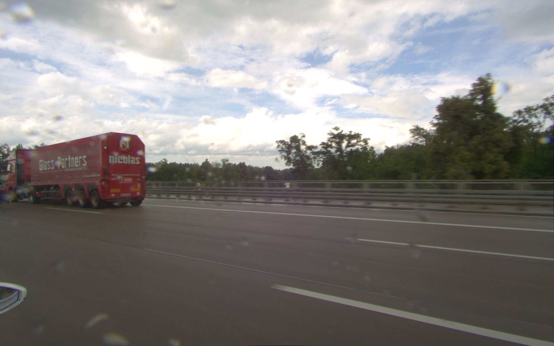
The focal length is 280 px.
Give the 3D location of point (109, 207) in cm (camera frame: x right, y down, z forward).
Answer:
(-845, 140, 1426)

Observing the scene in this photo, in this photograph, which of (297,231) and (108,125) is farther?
(108,125)

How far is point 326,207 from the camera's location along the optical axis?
49.5ft

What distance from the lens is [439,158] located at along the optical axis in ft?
123

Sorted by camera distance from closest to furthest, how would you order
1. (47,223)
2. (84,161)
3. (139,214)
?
(47,223) < (139,214) < (84,161)

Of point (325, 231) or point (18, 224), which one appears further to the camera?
point (18, 224)

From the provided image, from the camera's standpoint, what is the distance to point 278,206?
15.7m

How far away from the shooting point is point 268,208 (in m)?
15.0

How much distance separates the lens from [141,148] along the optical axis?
621 inches

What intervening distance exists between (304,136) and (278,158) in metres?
5.48

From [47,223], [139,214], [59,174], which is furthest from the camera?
[59,174]

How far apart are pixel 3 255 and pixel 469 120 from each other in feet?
125

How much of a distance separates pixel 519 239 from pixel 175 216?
1122 centimetres

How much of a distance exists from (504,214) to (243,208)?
38.0ft

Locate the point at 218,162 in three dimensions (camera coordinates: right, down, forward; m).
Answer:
(-8.14, -2.16, 39.43)

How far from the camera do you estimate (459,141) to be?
30.6m

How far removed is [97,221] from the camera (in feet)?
33.3

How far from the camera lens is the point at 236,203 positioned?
59.5 ft

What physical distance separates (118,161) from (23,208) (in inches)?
219

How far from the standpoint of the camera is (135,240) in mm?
6999

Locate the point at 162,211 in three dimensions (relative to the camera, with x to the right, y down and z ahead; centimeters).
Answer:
(-545, 152, 1349)

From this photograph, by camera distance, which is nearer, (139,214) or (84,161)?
(139,214)

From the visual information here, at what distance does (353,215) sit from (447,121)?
27.1 m
